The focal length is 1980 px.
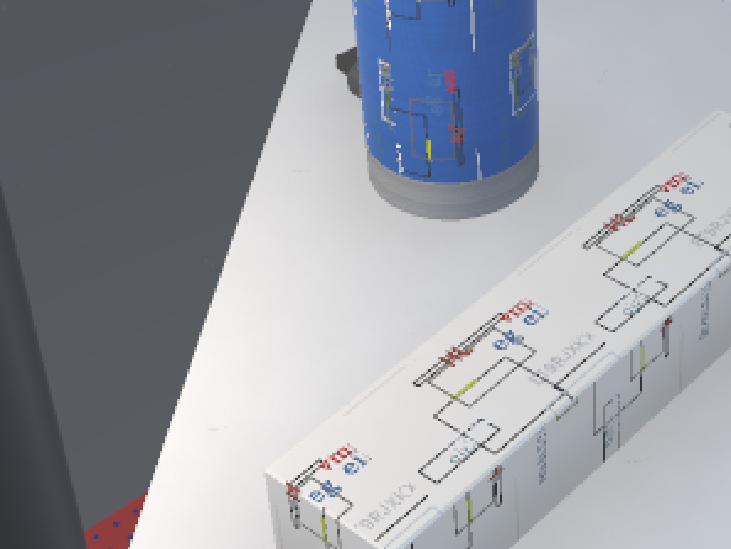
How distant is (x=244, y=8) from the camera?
9.180 ft

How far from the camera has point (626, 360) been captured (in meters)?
0.532

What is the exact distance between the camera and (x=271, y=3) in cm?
280.3

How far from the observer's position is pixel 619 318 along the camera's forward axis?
1.768ft

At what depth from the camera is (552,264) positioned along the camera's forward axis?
55.8 centimetres

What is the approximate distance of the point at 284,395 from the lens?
0.577 metres

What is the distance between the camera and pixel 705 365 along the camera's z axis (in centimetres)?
57.0

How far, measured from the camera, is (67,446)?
217.0 cm
